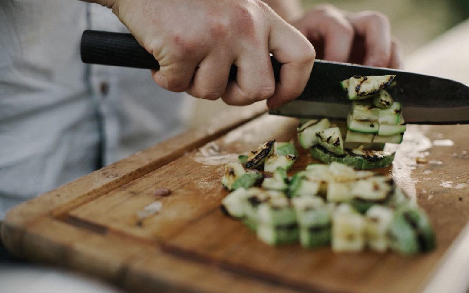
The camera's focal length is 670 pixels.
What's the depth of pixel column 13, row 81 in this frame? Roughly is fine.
Approximately 19 inches.

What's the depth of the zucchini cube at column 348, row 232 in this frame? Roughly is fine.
Approximately 13 inches.

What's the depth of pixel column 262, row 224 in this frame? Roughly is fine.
Approximately 14 inches.

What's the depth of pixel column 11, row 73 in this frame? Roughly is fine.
Approximately 18 inches.

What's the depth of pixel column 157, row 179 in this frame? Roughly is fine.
Approximately 17 inches.

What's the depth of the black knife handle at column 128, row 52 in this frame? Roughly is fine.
Approximately 17 inches.

